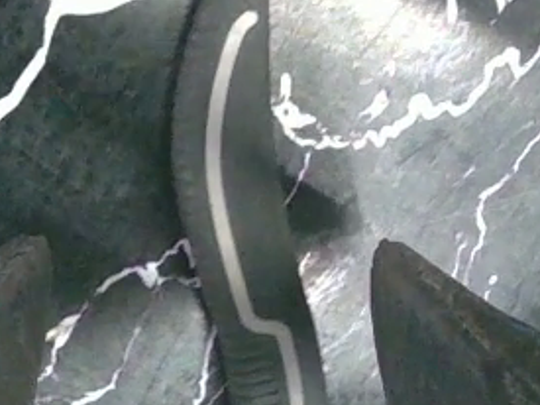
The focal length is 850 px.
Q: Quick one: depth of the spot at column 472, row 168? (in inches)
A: 6.4
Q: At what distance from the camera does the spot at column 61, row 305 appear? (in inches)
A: 6.1
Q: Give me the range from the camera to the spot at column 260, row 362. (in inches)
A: 5.9
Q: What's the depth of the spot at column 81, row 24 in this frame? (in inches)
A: 5.3
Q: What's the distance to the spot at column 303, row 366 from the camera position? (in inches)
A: 5.9
